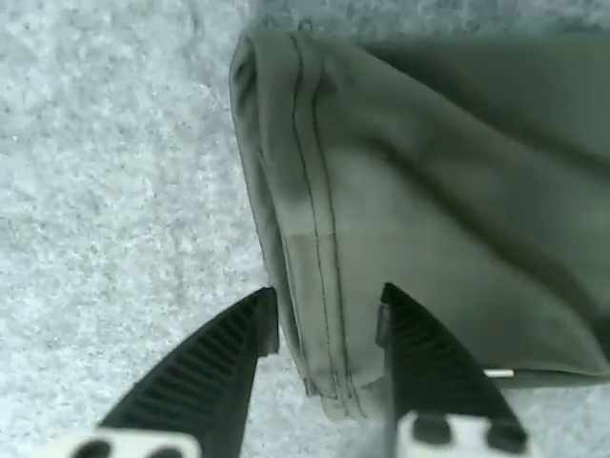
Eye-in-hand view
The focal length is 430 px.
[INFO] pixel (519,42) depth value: 14.3cm
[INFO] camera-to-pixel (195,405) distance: 8.6cm
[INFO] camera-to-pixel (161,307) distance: 19.0cm
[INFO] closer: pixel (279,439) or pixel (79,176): pixel (79,176)
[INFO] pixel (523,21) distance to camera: 14.1cm
